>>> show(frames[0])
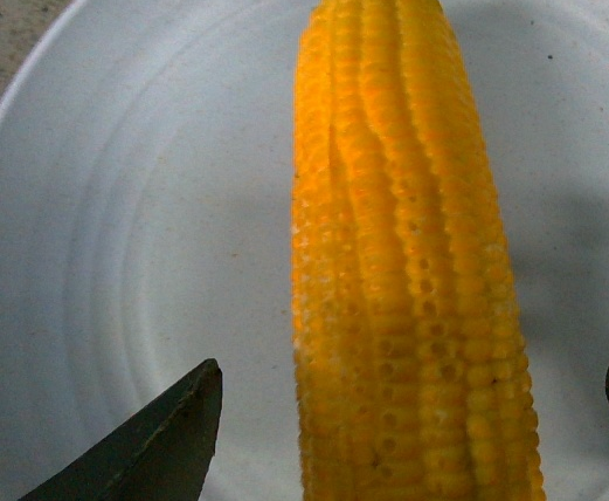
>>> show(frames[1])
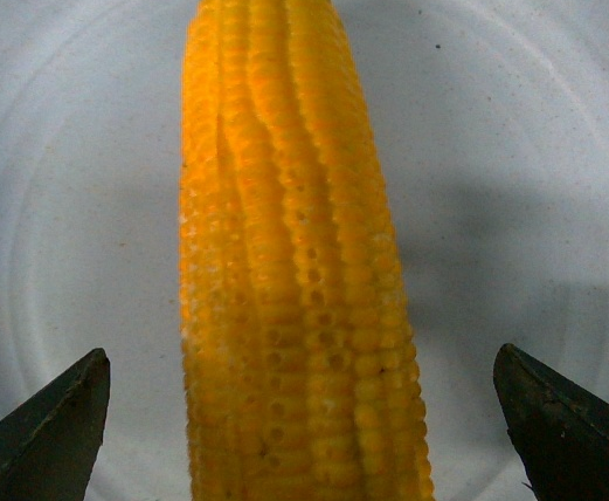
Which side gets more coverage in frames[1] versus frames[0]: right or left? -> Right.
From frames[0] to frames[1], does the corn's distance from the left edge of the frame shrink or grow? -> Shrink.
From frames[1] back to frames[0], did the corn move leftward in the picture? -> No.
